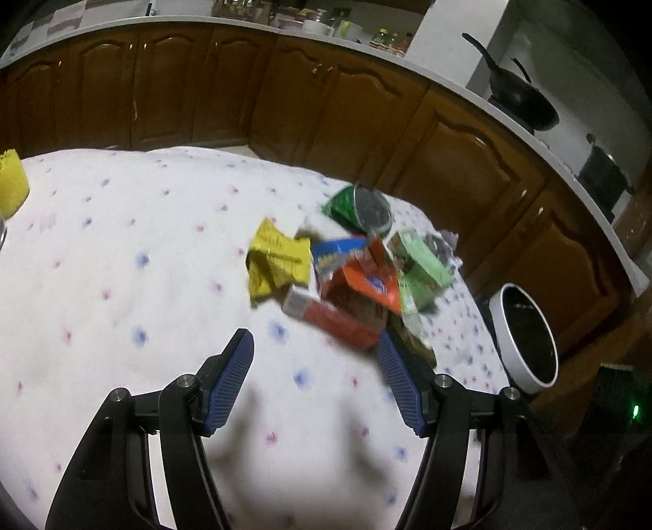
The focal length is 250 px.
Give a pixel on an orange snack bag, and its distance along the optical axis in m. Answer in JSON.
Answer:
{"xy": [367, 281], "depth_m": 0.171}

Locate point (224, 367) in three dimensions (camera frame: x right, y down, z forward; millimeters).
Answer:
(-33, 37, 84)

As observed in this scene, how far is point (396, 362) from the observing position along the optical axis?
0.296ft

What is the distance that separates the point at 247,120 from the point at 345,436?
1.51 metres

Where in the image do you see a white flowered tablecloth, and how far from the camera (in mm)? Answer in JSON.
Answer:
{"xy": [122, 253], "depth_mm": 180}

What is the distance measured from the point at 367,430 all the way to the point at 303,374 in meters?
0.07

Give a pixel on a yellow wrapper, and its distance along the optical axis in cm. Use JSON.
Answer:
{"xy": [277, 261], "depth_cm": 19.0}

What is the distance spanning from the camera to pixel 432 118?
0.61 m

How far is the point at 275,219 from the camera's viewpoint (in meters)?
0.28

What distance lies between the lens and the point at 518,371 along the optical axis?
0.785 ft

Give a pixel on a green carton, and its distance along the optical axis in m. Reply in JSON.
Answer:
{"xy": [424, 265], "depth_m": 0.249}

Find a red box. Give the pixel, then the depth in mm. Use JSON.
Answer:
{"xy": [330, 322], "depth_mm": 199}

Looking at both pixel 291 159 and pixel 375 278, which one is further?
pixel 291 159

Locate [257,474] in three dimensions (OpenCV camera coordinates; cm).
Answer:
(-3.7, 13.2, 11.8)

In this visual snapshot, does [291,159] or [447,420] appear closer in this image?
[447,420]

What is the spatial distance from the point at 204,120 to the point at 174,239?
1.23 meters

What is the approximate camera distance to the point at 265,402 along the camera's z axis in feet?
0.51

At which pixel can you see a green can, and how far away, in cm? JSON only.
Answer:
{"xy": [359, 208], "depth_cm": 21.4}

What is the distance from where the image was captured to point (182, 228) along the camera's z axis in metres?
0.22

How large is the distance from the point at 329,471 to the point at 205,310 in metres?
0.15

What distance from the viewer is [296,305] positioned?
0.20m

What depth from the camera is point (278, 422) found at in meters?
0.15

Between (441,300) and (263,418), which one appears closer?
(263,418)
